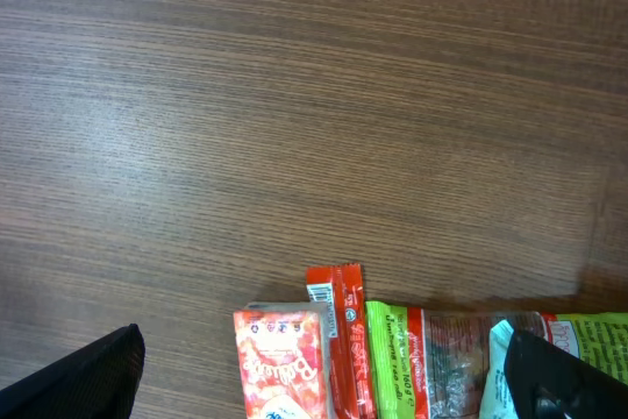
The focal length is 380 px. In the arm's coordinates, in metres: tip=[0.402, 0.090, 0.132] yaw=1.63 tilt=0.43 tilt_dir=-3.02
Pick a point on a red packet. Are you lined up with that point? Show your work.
Red packet: pixel (334, 281)
Where the gripper would land: (331, 265)
Gap right in the picture ≈ 0.001 m
Gap up in the picture ≈ -0.009 m
Picture right, in the arm's axes = (cos(yaw), sin(yaw)) = (cos(1.63), sin(1.63)) = (-0.059, 0.998)
Picture up, in the arm's axes = (-sin(yaw), cos(yaw)) = (-0.998, -0.059)
Move = gap right · picture right + gap up · picture up = 0.001 · (-0.059, 0.998) + (-0.009) · (-0.998, -0.059) = (0.009, 0.002) m
New position = tip + move = (0.402, 0.090) + (0.009, 0.002) = (0.411, 0.092) m
Distance to move = √(0.009² + 0.002²) = 0.009 m
Lined up (within 0.02 m)? 0.009 < 0.02, so yes
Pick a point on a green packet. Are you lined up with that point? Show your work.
Green packet: pixel (427, 343)
Where the gripper would land: (331, 265)
Gap right in the picture ≈ 0.055 m
Gap up in the picture ≈ -0.041 m
Picture right, in the arm's axes = (cos(yaw), sin(yaw)) = (cos(1.63), sin(1.63)) = (-0.059, 0.998)
Picture up, in the arm's axes = (-sin(yaw), cos(yaw)) = (-0.998, -0.059)
Move = gap right · picture right + gap up · picture up = 0.055 · (-0.059, 0.998) + (-0.041) · (-0.998, -0.059) = (0.038, 0.057) m
New position = tip + move = (0.402, 0.090) + (0.038, 0.057) = (0.440, 0.147) m
Distance to move = √(0.038² + 0.057²) = 0.069 m
Lined up (within 0.02 m)? 0.069 ≥ 0.02, so no
